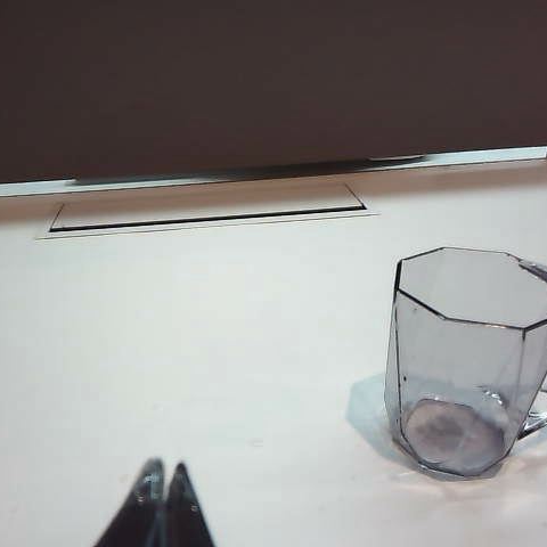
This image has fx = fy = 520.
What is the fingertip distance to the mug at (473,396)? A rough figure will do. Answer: About 0.20 meters.
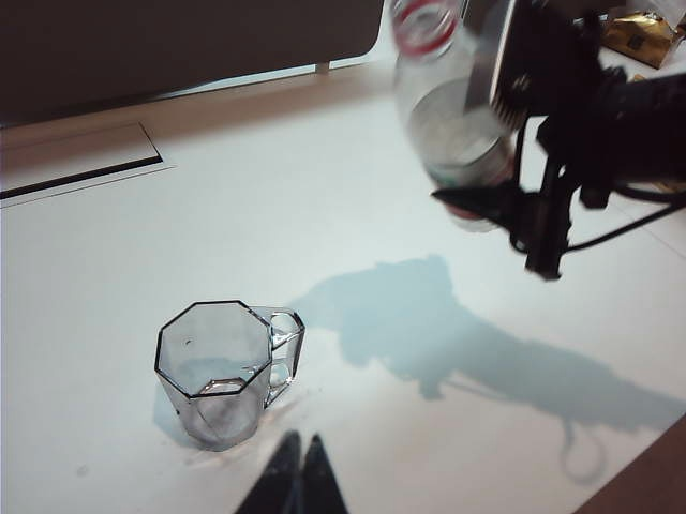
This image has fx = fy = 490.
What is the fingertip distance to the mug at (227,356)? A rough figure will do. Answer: About 0.34 meters.
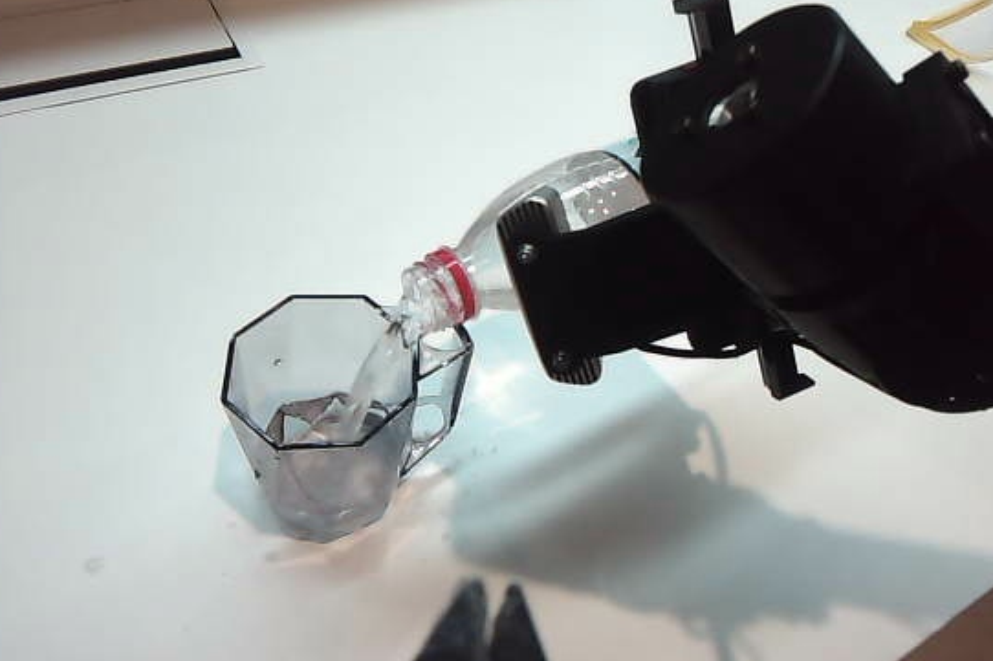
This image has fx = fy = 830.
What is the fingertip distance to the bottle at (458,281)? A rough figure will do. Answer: About 0.25 meters.
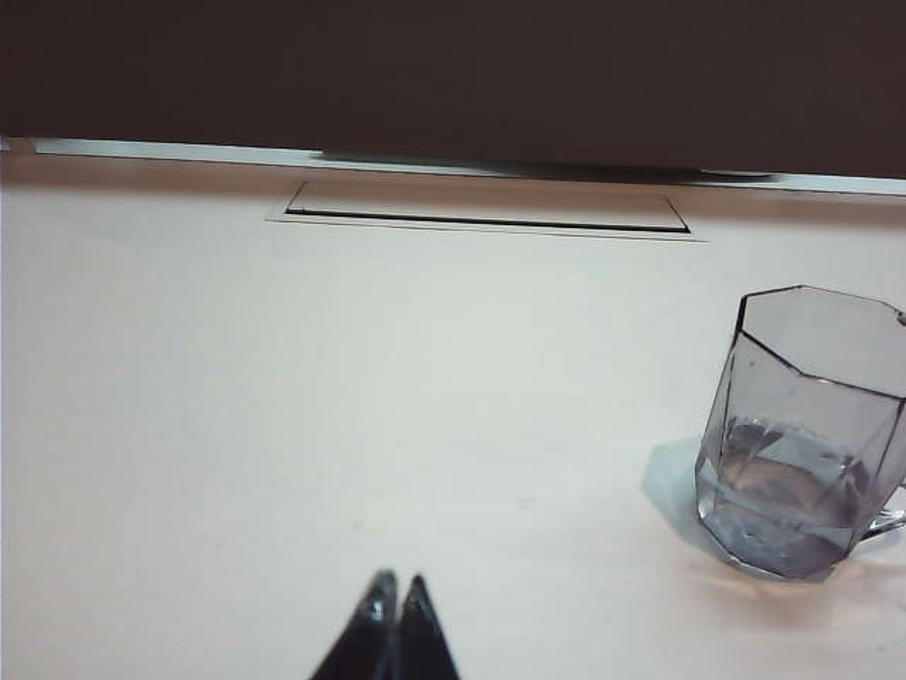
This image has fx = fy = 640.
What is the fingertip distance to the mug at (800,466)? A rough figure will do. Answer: About 0.20 meters.
